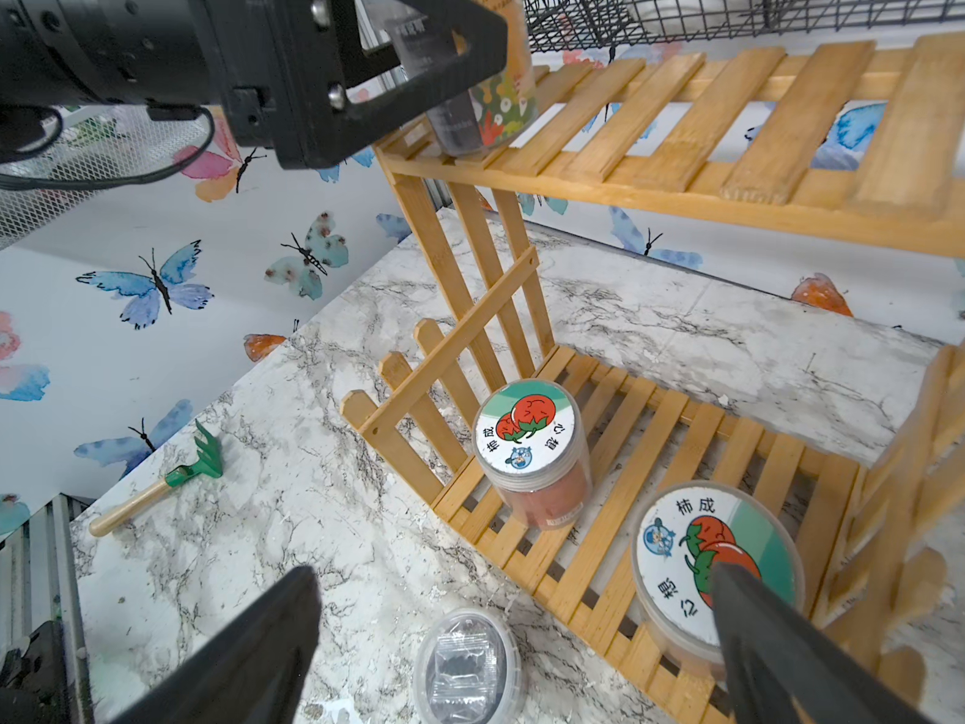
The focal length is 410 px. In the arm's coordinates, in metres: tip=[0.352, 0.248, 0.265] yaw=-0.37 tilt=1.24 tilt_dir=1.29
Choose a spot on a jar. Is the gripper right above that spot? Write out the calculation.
Jar: at (528, 428)
Spot straight below the gripper: (605, 717)
Error right in the image ≈ -0.022 m
Error up in the image ≈ 0.146 m
Image right, in the arm's axes = (cos(yaw), sin(yaw)) = (cos(-0.37), sin(-0.37)) = (0.932, -0.362)
Image up, in the arm's axes = (-sin(yaw), cos(yaw)) = (0.362, 0.932)
Move = error right × image right + error up × image up = -0.022 × (0.932, -0.362) + 0.146 × (0.362, 0.932) = (0.032, 0.144) m
Target = tip + move = (0.352, 0.248) + (0.032, 0.144) = (0.384, 0.392) m
Distance to move = √(0.032² + 0.144²) = 0.148 m
Lined up (within 0.02 m)? 0.148 ≥ 0.02, so no
